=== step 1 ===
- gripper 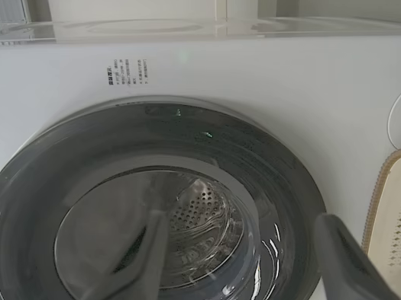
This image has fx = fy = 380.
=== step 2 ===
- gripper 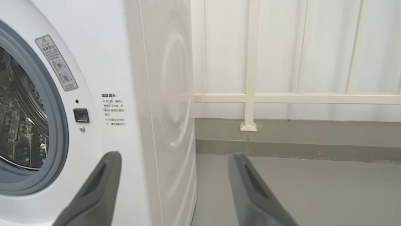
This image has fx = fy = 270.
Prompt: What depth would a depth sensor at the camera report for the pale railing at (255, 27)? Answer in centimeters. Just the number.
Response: 103.5

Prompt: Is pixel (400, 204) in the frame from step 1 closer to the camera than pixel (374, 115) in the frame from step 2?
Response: yes

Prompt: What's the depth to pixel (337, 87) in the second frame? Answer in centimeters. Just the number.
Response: 114.1

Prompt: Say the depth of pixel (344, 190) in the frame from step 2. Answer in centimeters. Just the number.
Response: 92.2

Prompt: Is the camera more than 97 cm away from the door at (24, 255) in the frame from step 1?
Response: no

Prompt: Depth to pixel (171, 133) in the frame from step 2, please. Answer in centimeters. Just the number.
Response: 50.4

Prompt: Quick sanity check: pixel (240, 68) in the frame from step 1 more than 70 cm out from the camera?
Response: no

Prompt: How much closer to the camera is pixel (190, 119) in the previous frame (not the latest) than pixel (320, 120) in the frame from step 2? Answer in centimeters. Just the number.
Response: 87.4

